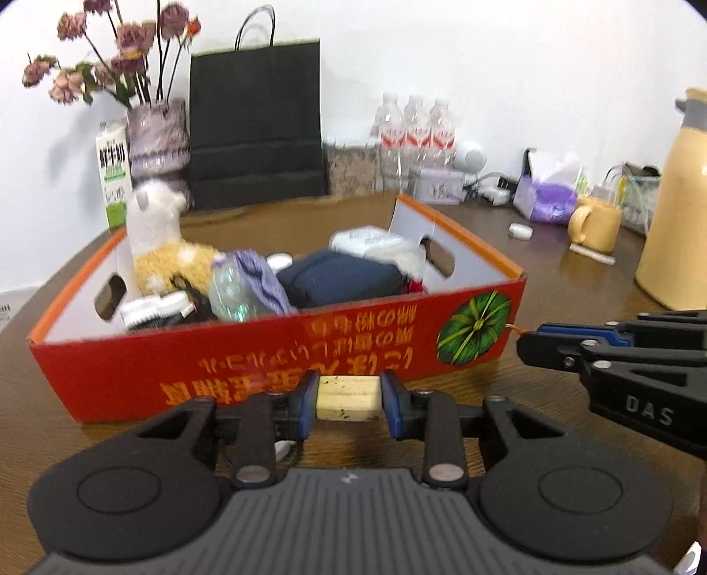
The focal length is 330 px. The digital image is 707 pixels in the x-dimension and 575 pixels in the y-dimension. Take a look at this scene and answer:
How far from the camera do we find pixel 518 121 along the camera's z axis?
0.705 metres

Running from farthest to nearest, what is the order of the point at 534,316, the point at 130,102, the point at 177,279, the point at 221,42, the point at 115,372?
1. the point at 221,42
2. the point at 130,102
3. the point at 534,316
4. the point at 177,279
5. the point at 115,372

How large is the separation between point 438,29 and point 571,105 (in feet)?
1.523

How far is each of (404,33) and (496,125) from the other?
0.327 meters

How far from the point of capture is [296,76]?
500 millimetres

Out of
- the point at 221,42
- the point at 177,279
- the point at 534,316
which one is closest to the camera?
the point at 177,279

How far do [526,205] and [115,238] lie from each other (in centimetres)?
68.9

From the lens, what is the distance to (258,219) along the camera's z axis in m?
0.355

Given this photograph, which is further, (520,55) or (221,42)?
(520,55)

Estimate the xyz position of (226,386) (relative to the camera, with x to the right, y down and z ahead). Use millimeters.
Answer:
(-71, 52, 174)

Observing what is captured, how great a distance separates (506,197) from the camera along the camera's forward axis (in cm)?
67.8

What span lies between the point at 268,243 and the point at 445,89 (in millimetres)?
599

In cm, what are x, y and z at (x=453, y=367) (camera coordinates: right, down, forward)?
(7.2, 5.1, 22.3)

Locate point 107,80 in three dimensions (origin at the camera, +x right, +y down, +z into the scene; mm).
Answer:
(-475, -421, 405)

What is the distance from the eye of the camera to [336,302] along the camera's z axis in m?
0.202

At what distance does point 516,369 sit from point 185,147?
0.655m

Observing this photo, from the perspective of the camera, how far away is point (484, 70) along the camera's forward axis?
62.8 centimetres

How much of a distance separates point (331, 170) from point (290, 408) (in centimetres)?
58.0

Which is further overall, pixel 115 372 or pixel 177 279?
pixel 177 279

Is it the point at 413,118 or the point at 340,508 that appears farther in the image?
the point at 413,118

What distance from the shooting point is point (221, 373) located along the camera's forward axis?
0.552 ft

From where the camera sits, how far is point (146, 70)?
405 mm

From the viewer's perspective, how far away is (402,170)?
24.56 inches
